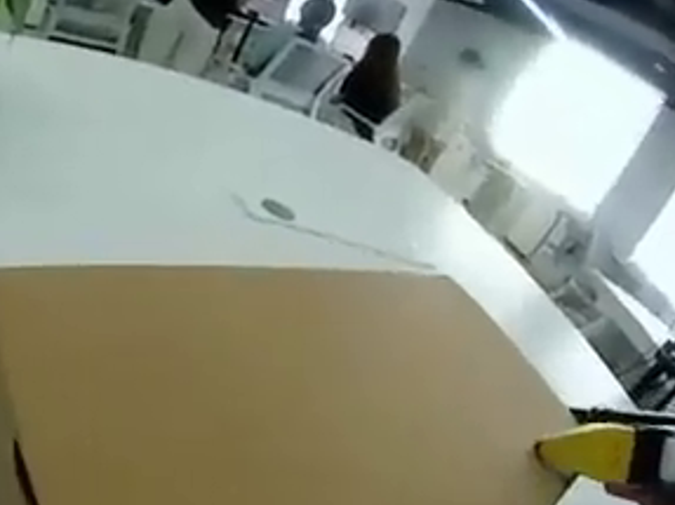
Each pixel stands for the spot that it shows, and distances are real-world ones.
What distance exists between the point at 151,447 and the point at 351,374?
7.9 cm

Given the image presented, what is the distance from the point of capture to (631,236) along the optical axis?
3.903 metres

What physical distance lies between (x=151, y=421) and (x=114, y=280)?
0.050m

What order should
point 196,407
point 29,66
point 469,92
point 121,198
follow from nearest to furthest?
point 196,407 → point 121,198 → point 29,66 → point 469,92

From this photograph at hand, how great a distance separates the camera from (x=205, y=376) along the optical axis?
12.6 centimetres

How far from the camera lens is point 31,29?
243.1 centimetres

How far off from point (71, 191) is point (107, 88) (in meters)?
0.356

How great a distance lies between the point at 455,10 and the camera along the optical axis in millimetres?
5357

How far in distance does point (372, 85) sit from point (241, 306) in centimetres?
294.8

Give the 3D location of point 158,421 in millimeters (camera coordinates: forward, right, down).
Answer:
(106, -41, 40)

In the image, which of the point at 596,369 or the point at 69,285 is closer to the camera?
the point at 69,285

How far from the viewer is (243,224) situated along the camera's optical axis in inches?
18.08

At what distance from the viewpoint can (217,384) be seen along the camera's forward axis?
126mm

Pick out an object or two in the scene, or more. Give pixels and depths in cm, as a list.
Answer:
- shoe box [252, 480]: 10.8 cm

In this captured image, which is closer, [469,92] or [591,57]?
[469,92]

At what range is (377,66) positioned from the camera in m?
2.880

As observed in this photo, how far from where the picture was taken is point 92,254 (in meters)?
0.305

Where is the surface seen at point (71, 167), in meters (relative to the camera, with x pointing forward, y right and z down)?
(0.390, -0.229, -0.083)
